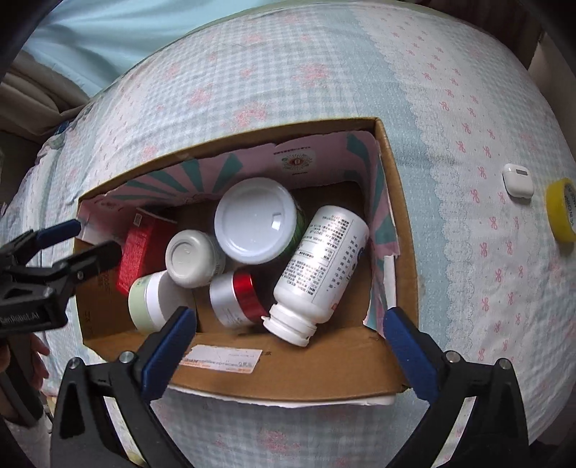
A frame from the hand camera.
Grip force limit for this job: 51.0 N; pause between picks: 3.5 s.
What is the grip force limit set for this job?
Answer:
51.0 N
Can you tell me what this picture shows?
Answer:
A black gripper is held over an open cardboard box of bottles, jars and small packages on a patterned cloth.
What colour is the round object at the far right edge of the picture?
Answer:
Yellow
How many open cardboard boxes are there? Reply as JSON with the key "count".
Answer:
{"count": 1}
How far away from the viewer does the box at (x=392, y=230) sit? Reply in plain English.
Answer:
From the lens, the box at (x=392, y=230) is about 114mm away.
